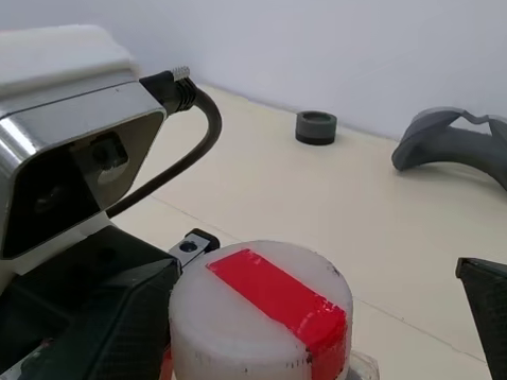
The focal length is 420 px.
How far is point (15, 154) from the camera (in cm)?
8.2
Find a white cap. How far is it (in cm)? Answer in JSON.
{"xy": [262, 308], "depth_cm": 8.9}
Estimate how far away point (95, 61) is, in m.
0.100
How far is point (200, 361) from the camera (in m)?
0.088
